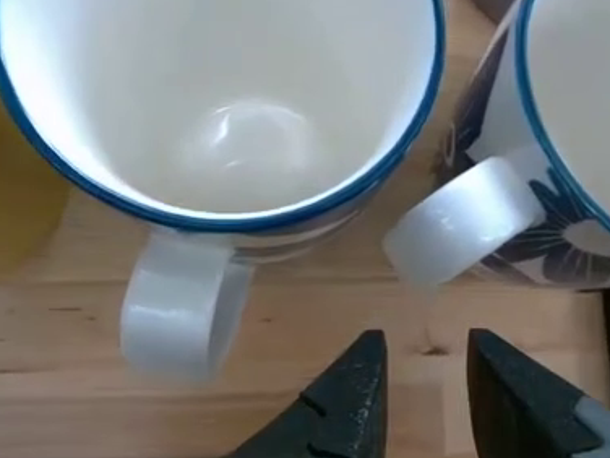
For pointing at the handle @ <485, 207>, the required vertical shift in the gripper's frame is up.
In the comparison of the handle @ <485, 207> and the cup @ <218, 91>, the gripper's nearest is the handle.
